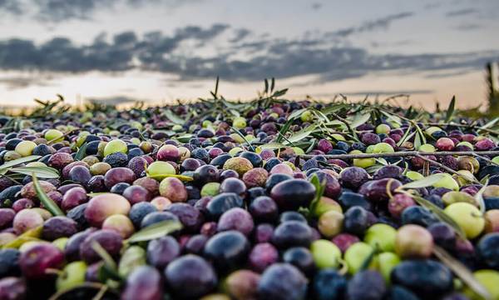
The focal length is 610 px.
A gripper closing on the ripe dark olive at [227, 250] needs an opening of about 1.7 centimeters.
The ripe dark olive at [227, 250] and the thin stem at [447, 168] are 18.3 centimeters apart.
